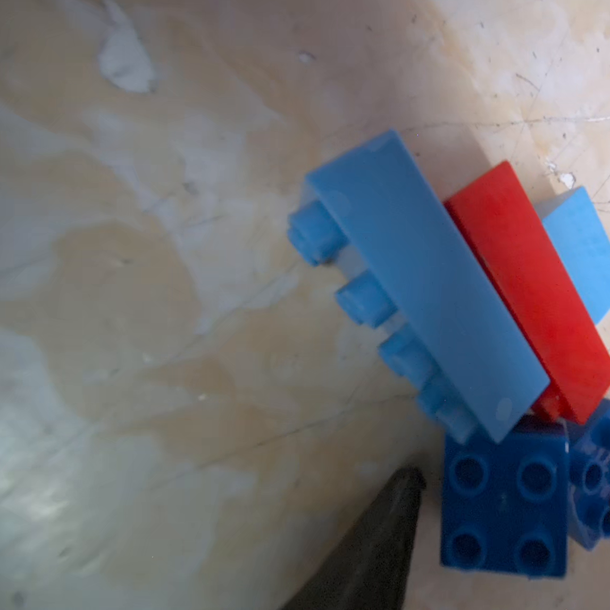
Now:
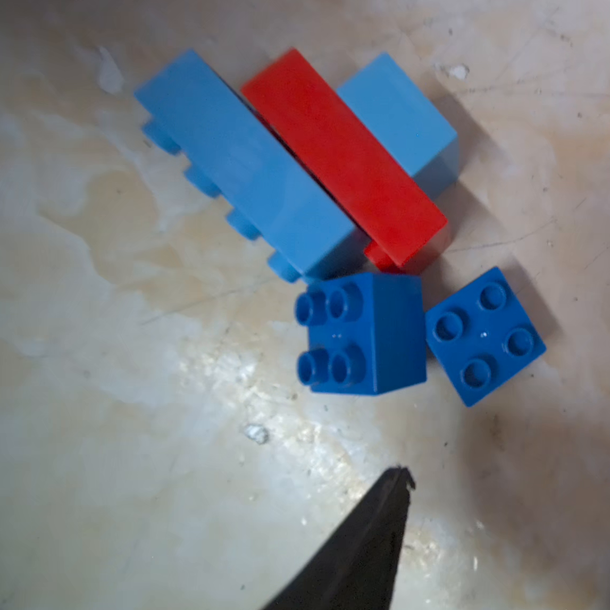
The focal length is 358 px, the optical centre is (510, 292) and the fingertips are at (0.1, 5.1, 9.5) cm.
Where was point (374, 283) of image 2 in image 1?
[569, 447]
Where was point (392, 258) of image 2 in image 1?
[574, 412]
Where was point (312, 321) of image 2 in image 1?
[487, 489]
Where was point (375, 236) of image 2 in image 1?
[566, 392]
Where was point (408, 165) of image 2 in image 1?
[593, 316]
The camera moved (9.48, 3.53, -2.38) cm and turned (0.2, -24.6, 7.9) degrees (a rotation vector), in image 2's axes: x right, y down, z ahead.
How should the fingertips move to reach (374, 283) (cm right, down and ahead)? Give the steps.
Match in image 1: (569, 447)
Lens distortion: small
Without the rotation = (569, 447) rotated by (-0.2, 24.6, -7.9) degrees = (779, 457)
Shift in x = 779 - 374 = 405 px
Pixels from centre = 779 - 510 = 269 px
Depth = (focal length * move right - pixels from centre * move ahead) / shift = (358 * 9.48 - 269 * (-2.38)) / 405 = (3393.84 - (-640.22)) / 405 = 4034.06 / 405 = 10.0 cm
Right of the camera = (x - centre x) * depth / focal length = (374 - 510) * 10.0 / 358 = -3.8 cm
Down from the camera = (y - centre y) * depth / focal length = (283 - 292) * 10.0 / 358 = -0.3 cm
From the fingertips = (right, down, depth) - fingertips = (-3.8, -0.3, 10.0) - (0.1, 5.1, 9.5) = (-3.9, -5.4, 0.5) cm
Between the fingers? no
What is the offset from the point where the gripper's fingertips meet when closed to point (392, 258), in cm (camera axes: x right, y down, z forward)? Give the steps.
Match in image 1: (574, 412)
Lens distortion: small
Without the rotation = (574, 412) rotated by (-0.2, 24.6, -7.9) degrees = (779, 415)
Shift in x = 779 - 392 = 387 px
Pixels from centre = 779 - 510 = 269 px
Depth = (focal length * move right - pixels from centre * move ahead) / shift = (358 * 9.48 - 269 * (-2.38)) / 387 = (3393.84 - (-640.22)) / 387 = 4034.06 / 387 = 10.4 cm
Right of the camera = (x - centre x) * depth / focal length = (392 - 510) * 10.4 / 358 = -3.4 cm
Down from the camera = (y - centre y) * depth / focal length = (258 - 292) * 10.4 / 358 = -1.0 cm
From the fingertips = (right, down, depth) - fingertips = (-3.4, -1.0, 10.4) - (0.1, 5.1, 9.5) = (-3.5, -6.1, 0.9) cm
Between the fingers? no
